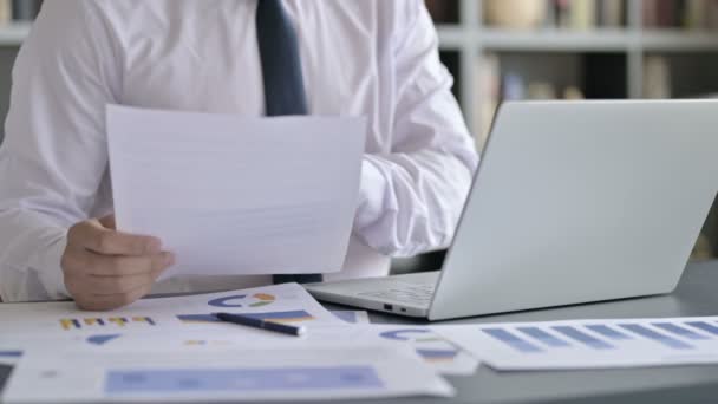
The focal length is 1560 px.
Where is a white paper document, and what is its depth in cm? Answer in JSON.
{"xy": [237, 188], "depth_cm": 165.8}
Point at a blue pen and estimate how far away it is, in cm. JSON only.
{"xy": [261, 324], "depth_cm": 158.0}
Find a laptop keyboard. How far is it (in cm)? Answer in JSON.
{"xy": [404, 294], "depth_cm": 175.5}
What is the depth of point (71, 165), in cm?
206.5
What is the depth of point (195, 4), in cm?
217.7
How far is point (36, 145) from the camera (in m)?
2.049
